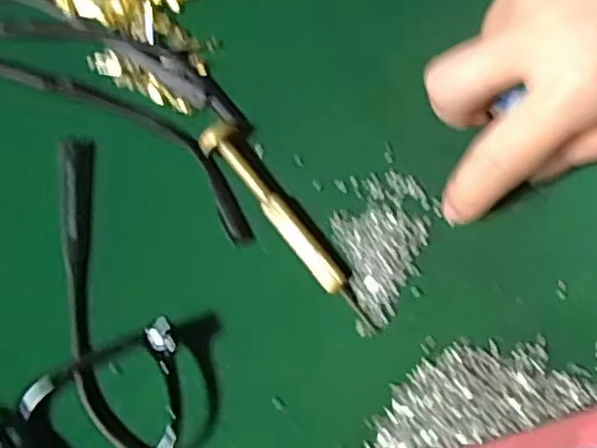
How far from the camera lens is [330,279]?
0.809 feet

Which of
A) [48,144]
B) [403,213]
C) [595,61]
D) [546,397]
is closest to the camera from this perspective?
[595,61]

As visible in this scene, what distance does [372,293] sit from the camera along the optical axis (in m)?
0.247

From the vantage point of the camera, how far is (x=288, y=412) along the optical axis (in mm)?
243

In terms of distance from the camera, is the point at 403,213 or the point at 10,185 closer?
the point at 403,213

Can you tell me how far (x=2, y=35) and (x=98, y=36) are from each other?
0.038m

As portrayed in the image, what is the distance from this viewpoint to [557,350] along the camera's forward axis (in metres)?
0.232

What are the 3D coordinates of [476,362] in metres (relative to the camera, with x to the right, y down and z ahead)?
(0.065, 0.050, 0.236)

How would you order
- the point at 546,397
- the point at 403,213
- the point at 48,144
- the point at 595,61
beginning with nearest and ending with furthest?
the point at 595,61, the point at 546,397, the point at 403,213, the point at 48,144

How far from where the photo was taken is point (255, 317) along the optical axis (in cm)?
25.4

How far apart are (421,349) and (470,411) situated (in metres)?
0.028

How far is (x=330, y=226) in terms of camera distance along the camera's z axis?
25.5 centimetres

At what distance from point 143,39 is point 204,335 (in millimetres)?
122

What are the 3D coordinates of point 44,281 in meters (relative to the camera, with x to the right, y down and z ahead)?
(-0.095, 0.022, 0.272)

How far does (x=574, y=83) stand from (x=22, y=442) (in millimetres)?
219

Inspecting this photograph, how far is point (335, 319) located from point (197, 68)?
0.115 metres

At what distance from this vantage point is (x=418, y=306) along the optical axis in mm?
244

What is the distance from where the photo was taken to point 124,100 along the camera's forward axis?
27.6cm

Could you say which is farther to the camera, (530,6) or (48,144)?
(48,144)

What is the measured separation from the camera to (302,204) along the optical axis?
25.9cm

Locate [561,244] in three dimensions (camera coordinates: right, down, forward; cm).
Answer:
(10.0, 0.8, 24.2)

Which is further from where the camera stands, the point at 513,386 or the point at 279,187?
the point at 279,187

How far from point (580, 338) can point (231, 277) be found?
0.132 metres
